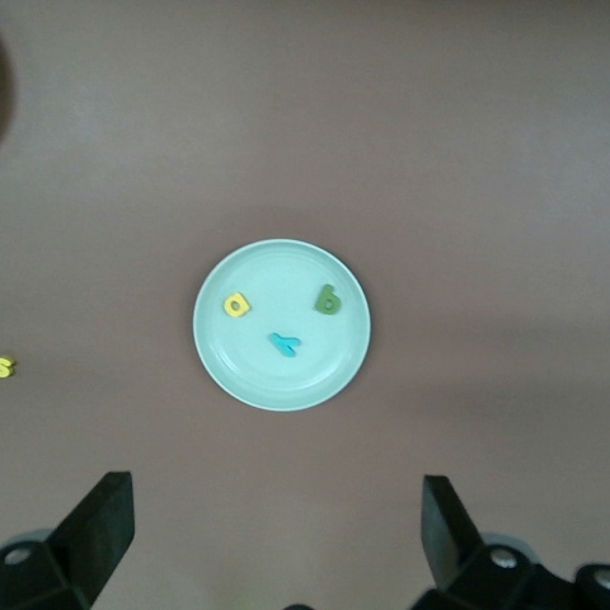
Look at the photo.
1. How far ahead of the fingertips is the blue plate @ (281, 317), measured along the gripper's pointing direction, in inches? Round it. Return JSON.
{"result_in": 16}
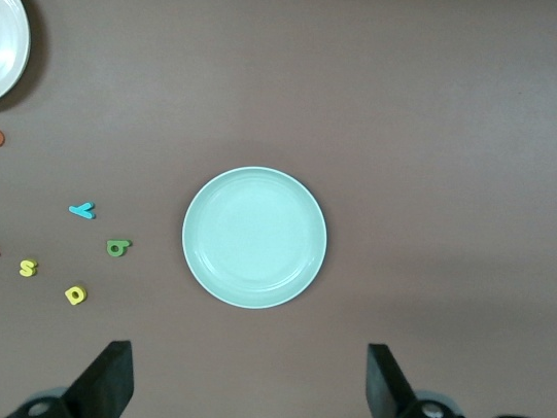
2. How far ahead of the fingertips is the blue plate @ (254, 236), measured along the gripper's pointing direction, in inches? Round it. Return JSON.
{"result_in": 16}
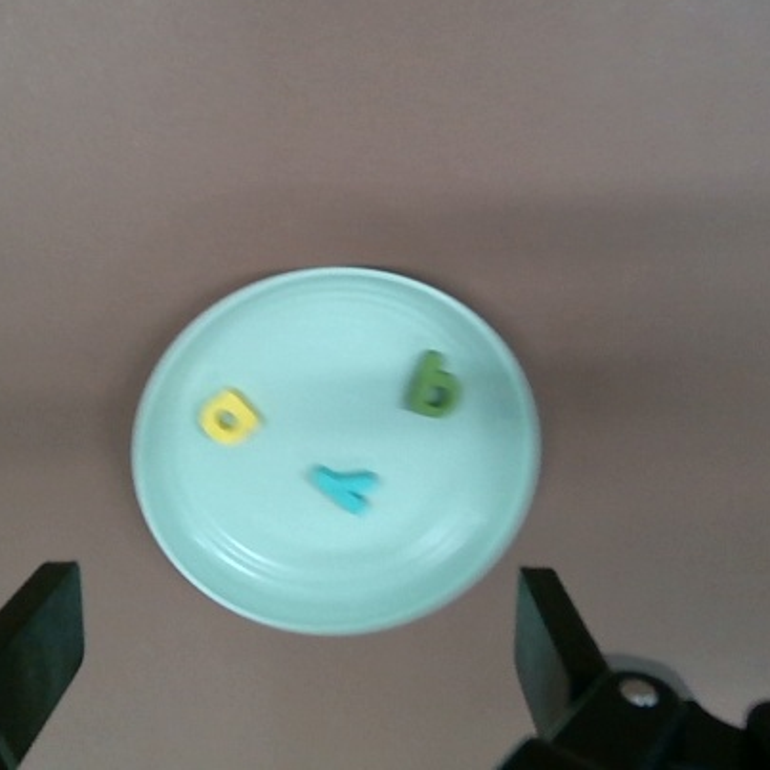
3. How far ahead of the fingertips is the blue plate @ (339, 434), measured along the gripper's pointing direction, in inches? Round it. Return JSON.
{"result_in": 9}
